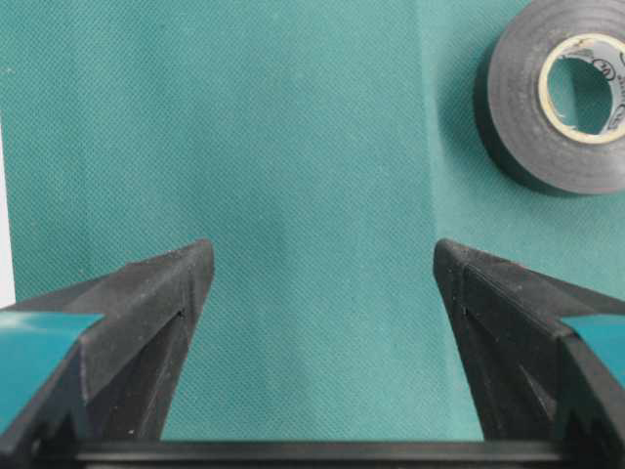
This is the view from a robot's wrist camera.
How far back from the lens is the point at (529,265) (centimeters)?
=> 21.9 cm
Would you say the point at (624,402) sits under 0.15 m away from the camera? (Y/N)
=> Y
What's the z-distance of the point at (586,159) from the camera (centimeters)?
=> 20.2 cm
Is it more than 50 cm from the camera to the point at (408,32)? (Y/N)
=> N
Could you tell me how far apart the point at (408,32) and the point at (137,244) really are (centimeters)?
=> 12.1 cm
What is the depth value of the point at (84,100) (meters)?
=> 0.214 m
